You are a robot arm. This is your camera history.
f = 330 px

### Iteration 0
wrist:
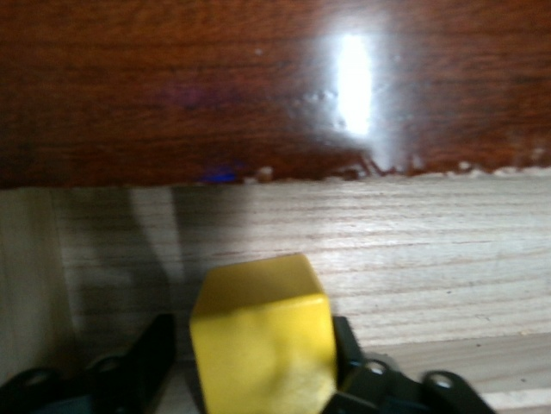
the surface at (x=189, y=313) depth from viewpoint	16.6 centimetres.

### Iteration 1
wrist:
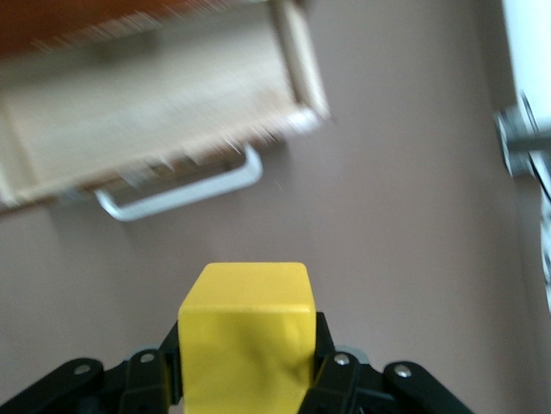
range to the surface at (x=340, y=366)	11.0 centimetres.
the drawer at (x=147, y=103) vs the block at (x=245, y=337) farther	The drawer.
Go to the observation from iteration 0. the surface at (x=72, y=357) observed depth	15.6 centimetres.
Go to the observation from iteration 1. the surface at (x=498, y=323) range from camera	59.0 centimetres.
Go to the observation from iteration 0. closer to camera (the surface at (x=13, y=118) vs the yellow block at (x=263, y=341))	The surface at (x=13, y=118).
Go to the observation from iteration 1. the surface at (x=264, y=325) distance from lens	12.6 centimetres.
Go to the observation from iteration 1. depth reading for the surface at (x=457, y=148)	54.2 centimetres.
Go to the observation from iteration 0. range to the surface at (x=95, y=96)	6.5 centimetres.
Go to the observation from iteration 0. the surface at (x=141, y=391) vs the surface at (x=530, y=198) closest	The surface at (x=141, y=391).
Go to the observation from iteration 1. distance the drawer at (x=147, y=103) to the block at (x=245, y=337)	31.8 centimetres.
